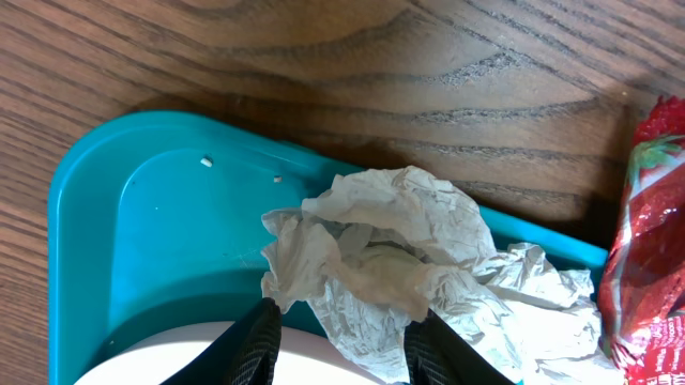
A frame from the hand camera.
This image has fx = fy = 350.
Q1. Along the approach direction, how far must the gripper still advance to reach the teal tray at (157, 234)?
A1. approximately 4 centimeters

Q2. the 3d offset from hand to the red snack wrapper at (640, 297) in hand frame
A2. right: 9 centimeters / up: 0 centimeters / forward: 0 centimeters

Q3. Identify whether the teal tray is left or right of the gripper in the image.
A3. left

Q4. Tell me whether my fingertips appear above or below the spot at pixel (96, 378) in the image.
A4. above

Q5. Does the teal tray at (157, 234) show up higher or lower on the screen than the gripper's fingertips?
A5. higher

